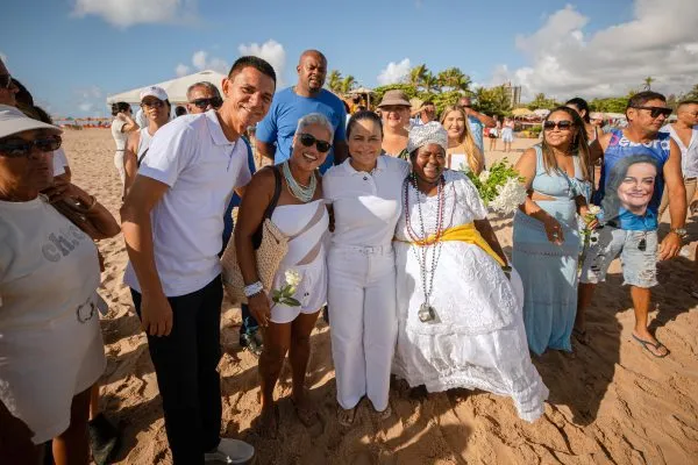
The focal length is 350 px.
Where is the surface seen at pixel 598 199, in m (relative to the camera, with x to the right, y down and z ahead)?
(2.98, -0.40, 4.23)

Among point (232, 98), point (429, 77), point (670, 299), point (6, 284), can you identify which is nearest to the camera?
point (6, 284)

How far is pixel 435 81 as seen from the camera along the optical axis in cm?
5453

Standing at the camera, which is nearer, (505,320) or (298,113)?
(505,320)

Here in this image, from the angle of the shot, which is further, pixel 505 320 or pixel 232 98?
pixel 505 320

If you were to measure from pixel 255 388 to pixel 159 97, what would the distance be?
12.0ft

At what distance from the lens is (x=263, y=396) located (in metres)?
2.99

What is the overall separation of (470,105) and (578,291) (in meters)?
4.32

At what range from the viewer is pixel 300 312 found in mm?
2764

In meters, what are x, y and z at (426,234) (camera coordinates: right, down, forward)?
(0.64, 0.01, 2.92)

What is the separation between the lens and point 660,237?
7.67 m

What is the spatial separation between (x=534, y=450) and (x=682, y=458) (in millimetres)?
1165

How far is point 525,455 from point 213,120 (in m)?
3.31

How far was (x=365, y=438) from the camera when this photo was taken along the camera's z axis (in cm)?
292

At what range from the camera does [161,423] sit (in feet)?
10.0

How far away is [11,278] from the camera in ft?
4.74

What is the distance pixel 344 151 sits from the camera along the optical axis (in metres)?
4.13

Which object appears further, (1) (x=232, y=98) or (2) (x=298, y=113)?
(2) (x=298, y=113)

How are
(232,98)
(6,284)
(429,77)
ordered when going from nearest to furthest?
(6,284)
(232,98)
(429,77)

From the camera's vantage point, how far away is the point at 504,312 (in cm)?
278

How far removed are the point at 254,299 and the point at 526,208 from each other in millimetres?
2821

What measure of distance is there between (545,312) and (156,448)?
12.8 ft

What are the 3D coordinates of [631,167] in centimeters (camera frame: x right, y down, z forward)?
(304, -70, 381)
